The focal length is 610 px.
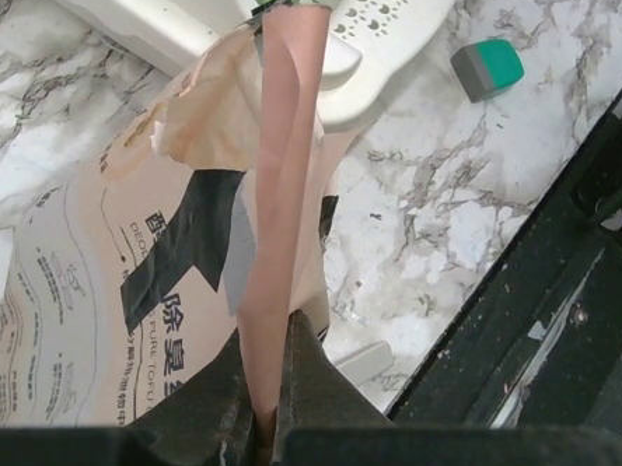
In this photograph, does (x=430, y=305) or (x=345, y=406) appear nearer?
(x=345, y=406)

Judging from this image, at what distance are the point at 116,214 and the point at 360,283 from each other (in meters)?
0.254

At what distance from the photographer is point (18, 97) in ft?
1.247

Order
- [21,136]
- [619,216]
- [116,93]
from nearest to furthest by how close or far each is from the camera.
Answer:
[21,136], [116,93], [619,216]

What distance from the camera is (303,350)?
0.112 m

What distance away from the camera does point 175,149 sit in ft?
0.574

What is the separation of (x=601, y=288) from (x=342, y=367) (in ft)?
0.796

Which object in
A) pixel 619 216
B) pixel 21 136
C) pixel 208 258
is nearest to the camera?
pixel 208 258

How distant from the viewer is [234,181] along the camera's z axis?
156 millimetres

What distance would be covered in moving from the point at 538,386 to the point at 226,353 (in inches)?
15.61

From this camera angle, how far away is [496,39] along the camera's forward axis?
50.7 centimetres

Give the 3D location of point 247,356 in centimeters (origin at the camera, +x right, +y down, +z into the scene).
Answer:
(-1.1, 2.1, 10.5)

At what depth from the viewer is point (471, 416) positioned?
428mm

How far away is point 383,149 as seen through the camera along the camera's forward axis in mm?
463

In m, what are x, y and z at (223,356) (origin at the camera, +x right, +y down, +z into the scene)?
(-0.016, 0.022, 0.109)

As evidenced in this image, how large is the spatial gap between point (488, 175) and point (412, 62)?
11.1 cm

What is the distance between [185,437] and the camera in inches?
2.90

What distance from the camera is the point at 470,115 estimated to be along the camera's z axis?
1.644 feet

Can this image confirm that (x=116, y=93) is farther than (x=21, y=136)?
Yes

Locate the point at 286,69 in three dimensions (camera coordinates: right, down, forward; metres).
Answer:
(-0.003, -0.021, 0.077)

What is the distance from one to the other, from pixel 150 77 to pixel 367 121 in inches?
6.38

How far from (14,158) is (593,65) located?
50.2 centimetres

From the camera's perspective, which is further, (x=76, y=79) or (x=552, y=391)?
(x=552, y=391)
